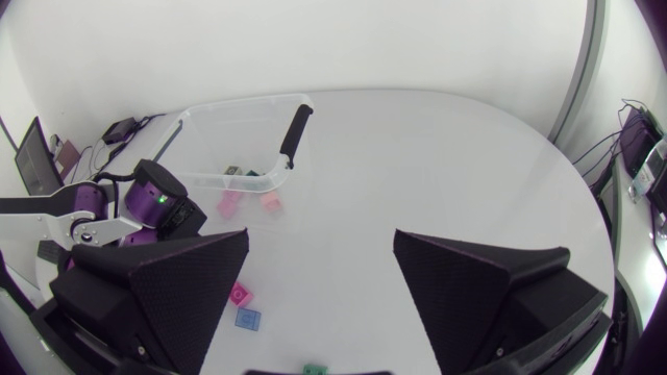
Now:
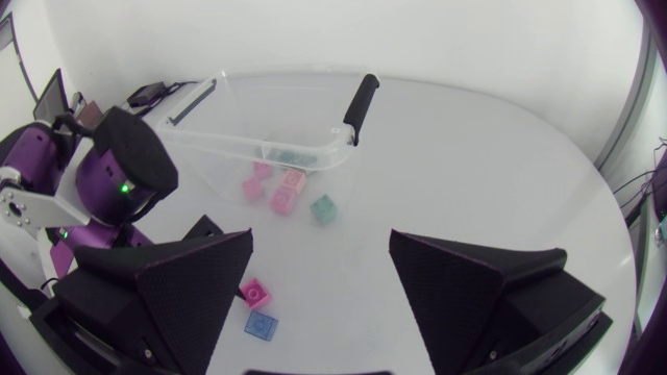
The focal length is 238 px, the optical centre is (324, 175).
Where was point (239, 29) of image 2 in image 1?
[196, 62]
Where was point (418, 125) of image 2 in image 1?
[363, 131]
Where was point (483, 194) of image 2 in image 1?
[425, 185]
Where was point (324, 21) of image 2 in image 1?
[271, 46]
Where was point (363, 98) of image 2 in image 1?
[296, 128]
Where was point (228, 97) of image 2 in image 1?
[194, 133]
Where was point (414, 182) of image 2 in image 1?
[360, 184]
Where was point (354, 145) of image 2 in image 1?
[291, 168]
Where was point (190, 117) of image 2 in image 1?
[166, 154]
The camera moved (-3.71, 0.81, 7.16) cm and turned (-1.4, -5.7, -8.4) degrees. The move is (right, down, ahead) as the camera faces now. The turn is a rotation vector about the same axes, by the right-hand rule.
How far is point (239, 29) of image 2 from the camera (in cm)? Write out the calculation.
Match in image 1: (196, 62)
Lens distortion: too large to triangulate
Depth by eye ≈ 62.7 cm
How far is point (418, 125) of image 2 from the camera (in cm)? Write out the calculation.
Match in image 1: (363, 131)
Lens distortion: too large to triangulate
Depth by eye ≈ 47.1 cm
